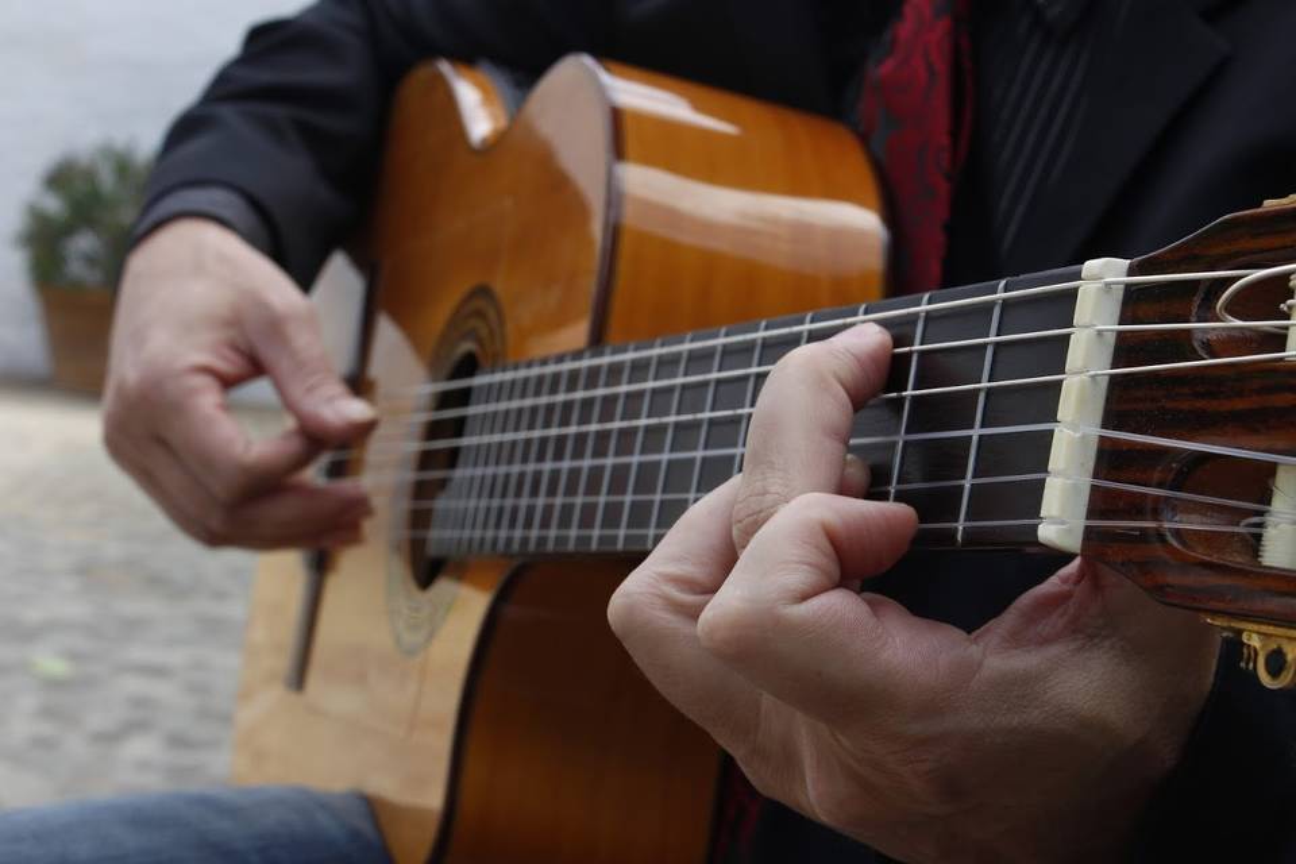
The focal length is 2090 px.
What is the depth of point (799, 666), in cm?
38.9
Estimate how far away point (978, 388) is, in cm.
38.7
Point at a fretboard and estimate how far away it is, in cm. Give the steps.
Pixel: (708, 392)
Edges: (421, 505), (1059, 386)
Size in pixels = sqrt((1059 - 421)^2 + (505 - 386)^2) = 649 px
Physical size: about 13.8 cm
Depth = focal length * physical size / size in pixels = 2090 * 13.8 / 649 = 44.4 cm
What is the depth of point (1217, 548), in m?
0.362
